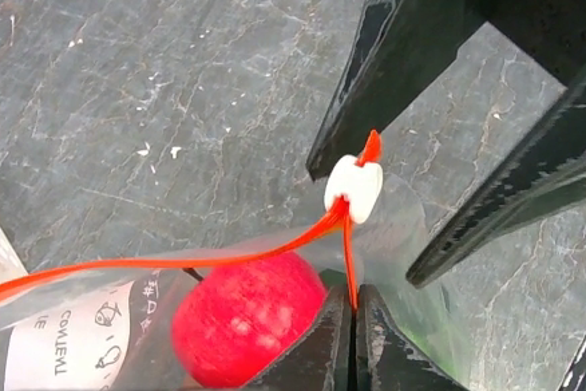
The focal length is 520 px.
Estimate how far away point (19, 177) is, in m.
0.401
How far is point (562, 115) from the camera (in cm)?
11.1
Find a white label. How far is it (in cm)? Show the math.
Pixel: (70, 347)
Opposite edges: (9, 339), (128, 336)
Apparent span = √((128 − 9)² + (339 − 336)²) = 119 px
Physical span ≈ 8.1 cm
Depth = focal length × physical span ÷ apparent span = 520 × 8.1 ÷ 119 = 35.4 cm
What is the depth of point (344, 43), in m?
0.477
